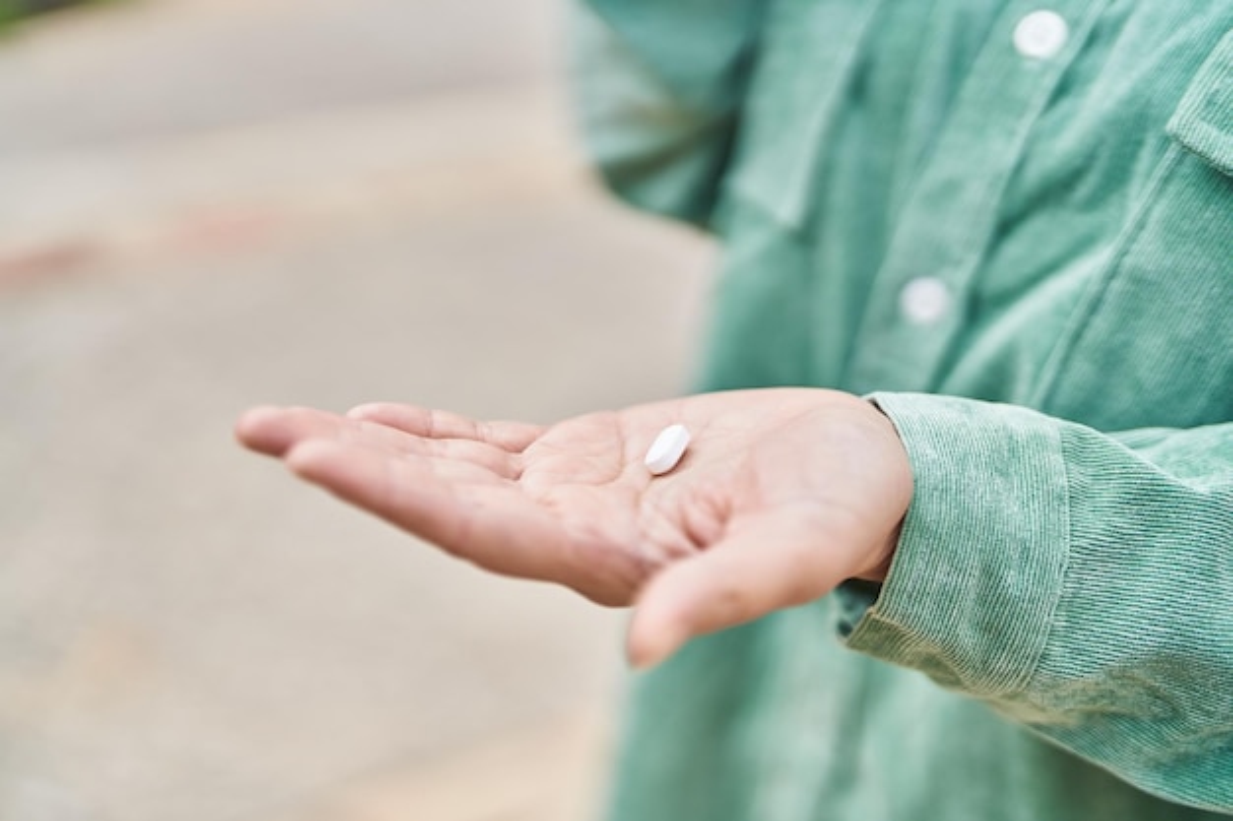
How far away from the viewer does the shirt cuff at [973, 544] sit (cm)? Number only. Answer: 57.6
